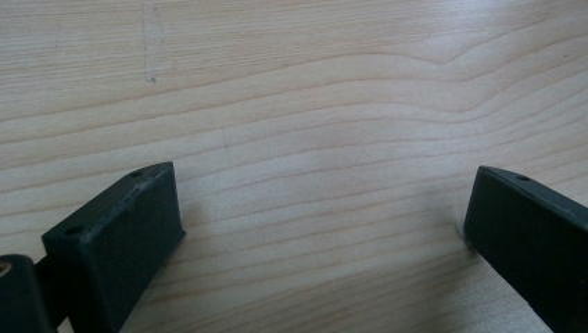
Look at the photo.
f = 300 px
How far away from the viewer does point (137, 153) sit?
approximately 113 millimetres
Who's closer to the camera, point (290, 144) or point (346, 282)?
point (346, 282)
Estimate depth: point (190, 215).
approximately 104 millimetres
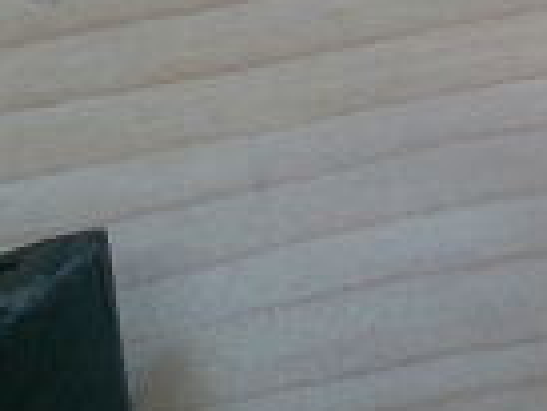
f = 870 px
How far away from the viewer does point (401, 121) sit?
approximately 120 millimetres
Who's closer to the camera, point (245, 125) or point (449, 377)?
point (449, 377)
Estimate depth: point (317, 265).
approximately 112 millimetres
